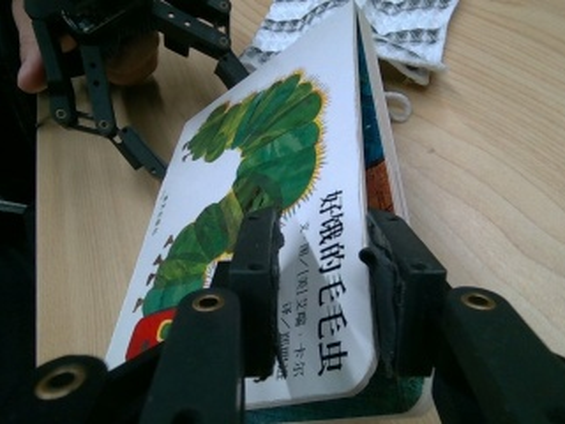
Prompt: How far back from the lens is the surface at [445, 90]?
a: 22 cm b: 49 cm
Response: a: 22 cm

Prompt: How far away from the viewer does the surface at [52, 251] sit?
a: 40 cm b: 24 cm
Response: b: 24 cm

Prompt: How far do you reckon the surface at [112, 301] is from the surface at [22, 285]?
a: 5 cm b: 36 cm c: 10 cm d: 19 cm
Response: c: 10 cm

Prompt: I want to know how far the surface at [22, 285] is from the camera.
a: 26 cm b: 18 cm
Response: a: 26 cm

Prompt: From the camera, how far is the surface at [82, 348]?
a: 5 cm b: 19 cm c: 10 cm
Response: b: 19 cm

Prompt: Range to the surface at [112, 301]?
a: 45 cm b: 20 cm
Response: b: 20 cm

